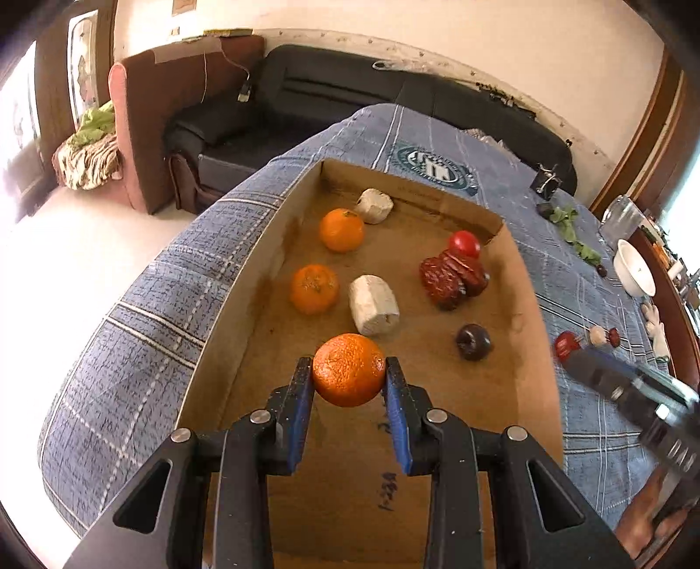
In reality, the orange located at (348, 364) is 30 millimetres wide.
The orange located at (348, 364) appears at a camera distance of 106 millimetres.
